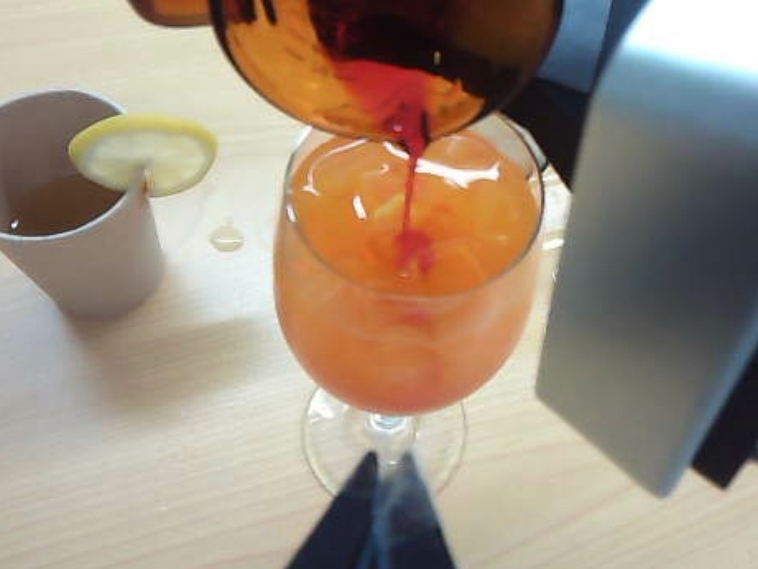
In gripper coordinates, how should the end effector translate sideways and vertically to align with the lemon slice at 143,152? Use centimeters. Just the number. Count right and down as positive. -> [-11.6, 5.2]
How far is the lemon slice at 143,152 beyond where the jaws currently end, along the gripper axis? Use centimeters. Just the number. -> 19.8
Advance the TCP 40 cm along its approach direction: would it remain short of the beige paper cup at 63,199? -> no
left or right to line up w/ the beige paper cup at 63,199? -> left
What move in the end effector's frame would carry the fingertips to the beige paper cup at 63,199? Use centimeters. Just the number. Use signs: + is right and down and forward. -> [-17.8, 9.8, 23.8]
